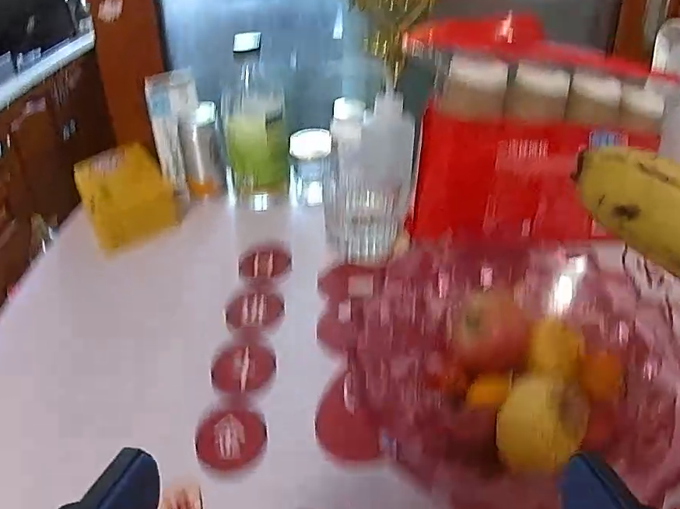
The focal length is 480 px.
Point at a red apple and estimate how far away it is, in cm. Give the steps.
Position in the image: (488, 326)
Opposite edges: (490, 291), (490, 372)
Apparent size = 372 − 291 = 81 px
True size ≈ 6.2 cm
Depth = focal length × true size ÷ apparent size = 480 × 6.2 ÷ 81 = 36.7 cm
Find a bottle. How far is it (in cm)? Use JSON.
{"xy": [255, 130], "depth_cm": 49.1}
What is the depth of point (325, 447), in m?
0.341
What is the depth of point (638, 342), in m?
0.353
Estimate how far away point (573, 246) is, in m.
0.512
